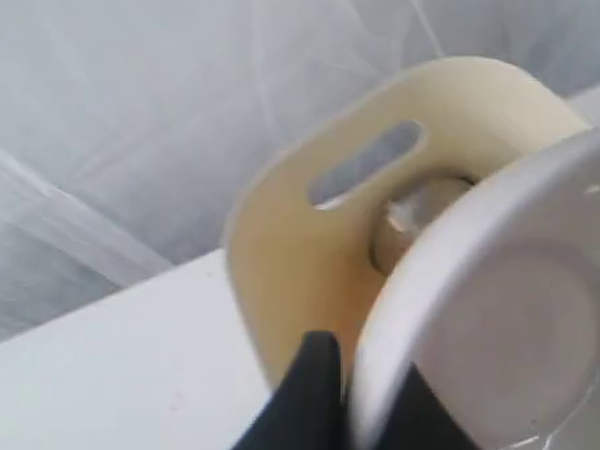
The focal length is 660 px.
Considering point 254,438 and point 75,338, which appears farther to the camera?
point 75,338

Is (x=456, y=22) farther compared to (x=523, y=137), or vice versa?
(x=456, y=22)

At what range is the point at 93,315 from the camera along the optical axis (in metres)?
0.553

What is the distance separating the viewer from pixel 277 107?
1.660 ft

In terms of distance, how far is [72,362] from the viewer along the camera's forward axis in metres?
0.537

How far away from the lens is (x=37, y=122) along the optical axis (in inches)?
19.16

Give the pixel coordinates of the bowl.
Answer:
[588, 330]

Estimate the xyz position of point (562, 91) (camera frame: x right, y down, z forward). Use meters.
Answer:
(0.222, -0.113, 0.549)

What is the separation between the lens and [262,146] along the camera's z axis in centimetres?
53.8

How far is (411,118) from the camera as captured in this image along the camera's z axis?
1.153ft

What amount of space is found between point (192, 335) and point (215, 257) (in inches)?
2.49

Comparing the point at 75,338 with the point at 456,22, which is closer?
the point at 456,22

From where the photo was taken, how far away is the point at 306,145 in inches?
13.40

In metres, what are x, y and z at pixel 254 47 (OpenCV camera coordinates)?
(-0.031, -0.123, 0.460)

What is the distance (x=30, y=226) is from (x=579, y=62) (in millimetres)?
471

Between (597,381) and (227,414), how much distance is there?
1.064 ft

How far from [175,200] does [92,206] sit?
0.216 ft

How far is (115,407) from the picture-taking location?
49.7 centimetres
